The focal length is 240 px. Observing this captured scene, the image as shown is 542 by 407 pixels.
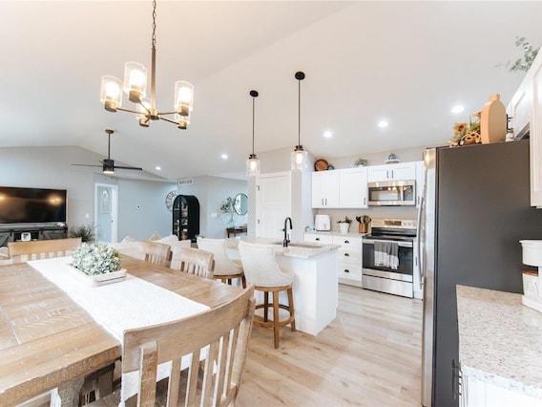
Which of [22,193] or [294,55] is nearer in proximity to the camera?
[294,55]

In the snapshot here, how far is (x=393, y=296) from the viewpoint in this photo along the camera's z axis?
3.60 metres

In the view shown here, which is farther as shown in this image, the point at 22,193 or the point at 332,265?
the point at 22,193

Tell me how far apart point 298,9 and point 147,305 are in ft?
8.37

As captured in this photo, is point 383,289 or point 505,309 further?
point 383,289

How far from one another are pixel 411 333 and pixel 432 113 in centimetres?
285

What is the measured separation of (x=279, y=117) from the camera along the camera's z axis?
4.01 metres

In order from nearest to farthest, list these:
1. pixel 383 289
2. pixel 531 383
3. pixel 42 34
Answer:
pixel 531 383 → pixel 42 34 → pixel 383 289

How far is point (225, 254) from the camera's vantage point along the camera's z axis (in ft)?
8.62

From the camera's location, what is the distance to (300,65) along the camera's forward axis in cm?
289

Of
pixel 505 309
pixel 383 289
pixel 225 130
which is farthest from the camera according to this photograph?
pixel 225 130

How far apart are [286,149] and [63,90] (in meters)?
3.54

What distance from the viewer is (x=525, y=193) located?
4.19 ft

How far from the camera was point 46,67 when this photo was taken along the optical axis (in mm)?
2580

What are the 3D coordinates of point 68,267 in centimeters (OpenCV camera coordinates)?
(-148, 47, 177)

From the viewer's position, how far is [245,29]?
234 cm

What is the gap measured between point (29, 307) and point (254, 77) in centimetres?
318

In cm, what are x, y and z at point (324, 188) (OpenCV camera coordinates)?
(108, -29, 472)

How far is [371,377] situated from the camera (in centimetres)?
187

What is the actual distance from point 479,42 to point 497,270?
7.42 ft

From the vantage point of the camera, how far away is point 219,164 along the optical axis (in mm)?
6575

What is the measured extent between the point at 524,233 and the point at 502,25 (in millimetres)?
2031

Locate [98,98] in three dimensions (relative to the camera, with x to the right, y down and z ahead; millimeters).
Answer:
(-2593, -1574, 3640)
